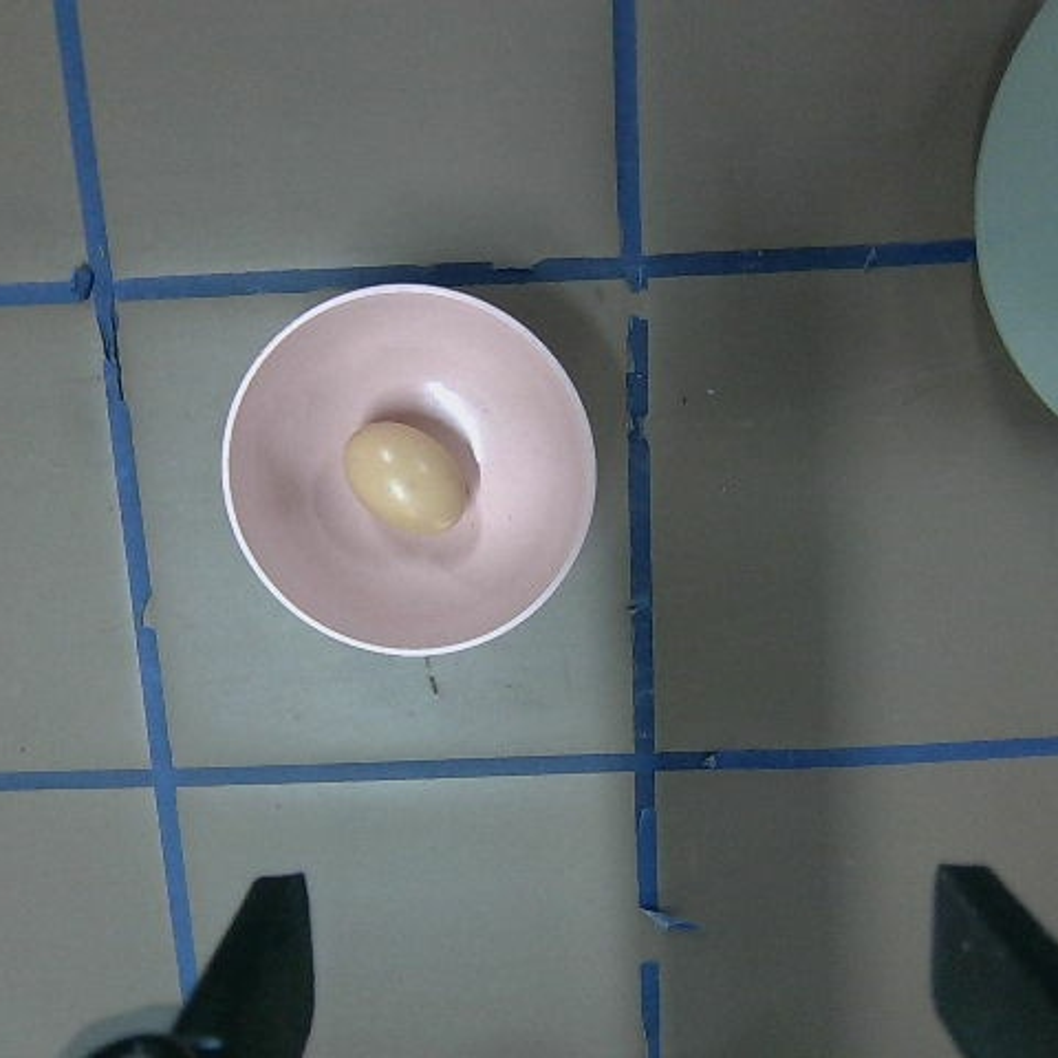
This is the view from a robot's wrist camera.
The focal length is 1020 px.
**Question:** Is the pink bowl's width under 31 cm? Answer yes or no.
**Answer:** yes

